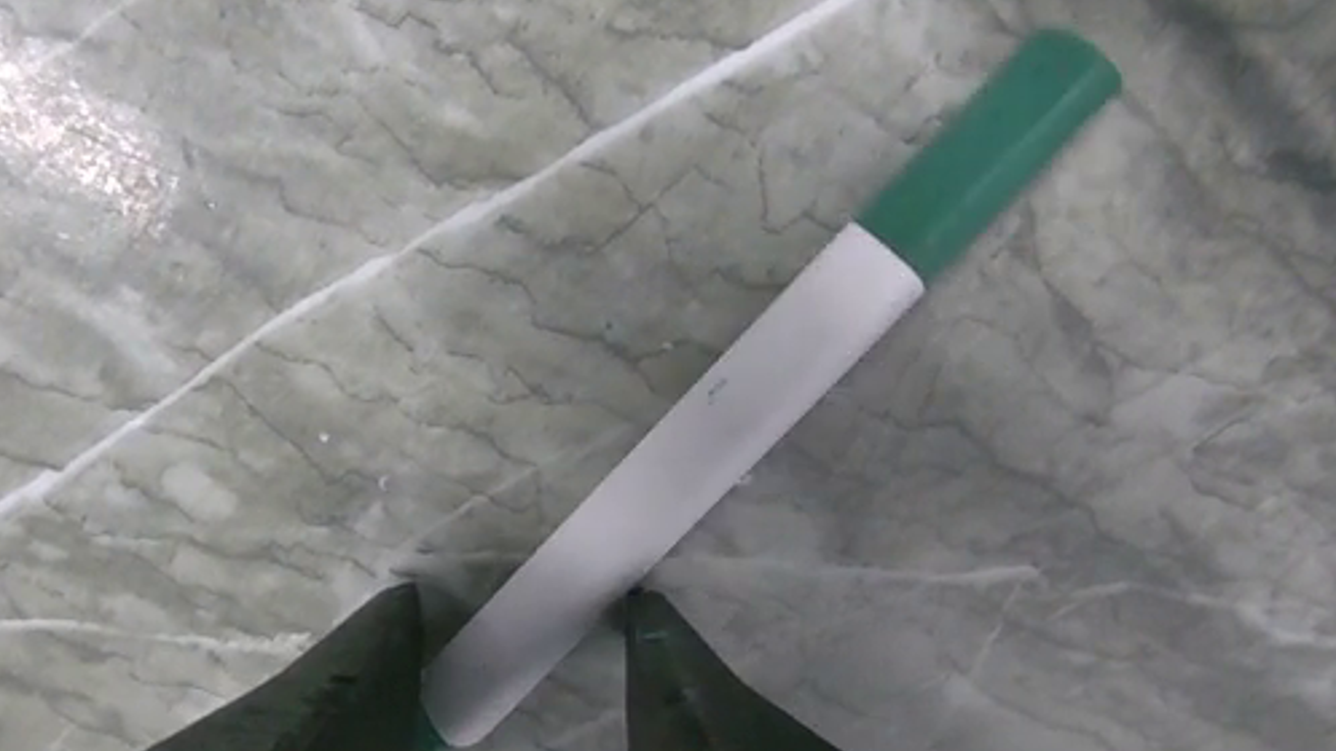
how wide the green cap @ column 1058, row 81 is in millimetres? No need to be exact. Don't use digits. Twelve millimetres.
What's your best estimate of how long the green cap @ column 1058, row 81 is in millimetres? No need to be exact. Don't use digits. Thirty-two millimetres.
